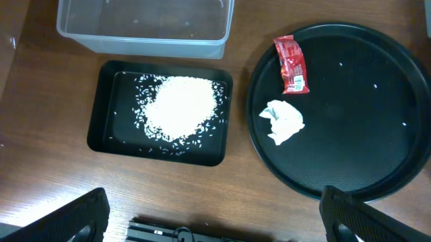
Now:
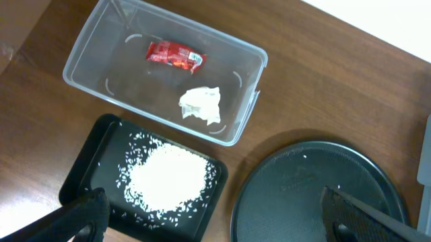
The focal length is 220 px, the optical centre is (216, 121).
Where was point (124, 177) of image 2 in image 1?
[141, 117]
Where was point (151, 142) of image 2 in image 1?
[155, 80]
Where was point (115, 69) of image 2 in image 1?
[105, 29]
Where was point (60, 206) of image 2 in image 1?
[92, 158]
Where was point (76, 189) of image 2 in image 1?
[101, 140]
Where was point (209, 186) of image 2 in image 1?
[221, 102]
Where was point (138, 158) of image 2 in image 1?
[148, 97]
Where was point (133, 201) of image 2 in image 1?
[154, 136]
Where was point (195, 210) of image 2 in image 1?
[214, 127]
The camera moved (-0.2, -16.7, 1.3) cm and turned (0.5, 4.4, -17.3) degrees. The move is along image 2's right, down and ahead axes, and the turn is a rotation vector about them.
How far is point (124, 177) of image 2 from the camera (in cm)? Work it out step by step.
Same point in image 1: (141, 117)
Lens distortion: small
Corrected for the turn = (141, 117) rotated by (-0.5, -4.4, 17.3) degrees = (126, 93)
Parallax in y = 93 − 177 = -84 px
Pixels from centre = 93 − 121 = -28 px
Depth = (focal length × move down − pixels from centre × move ahead) ÷ parallax = (220 × (-16.7) − (-28) × 1.3) ÷ (-84) = (-3674 − (-36.4)) ÷ (-84) = -3637.6 ÷ (-84) = 43.3 cm
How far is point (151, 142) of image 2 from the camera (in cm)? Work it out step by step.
Same point in image 1: (155, 80)
Lens distortion: small
Corrected for the turn = (155, 80) rotated by (-0.5, -4.4, 17.3) degrees = (152, 62)
Parallax in y = 62 − 142 = -80 px
Pixels from centre = 62 − 121 = -59 px
Depth = (focal length × move down − pixels from centre × move ahead) ÷ parallax = (220 × (-16.7) − (-59) × 1.3) ÷ (-80) = (-3674 − (-76.7)) ÷ (-80) = -3597.3 ÷ (-80) = 45.0 cm
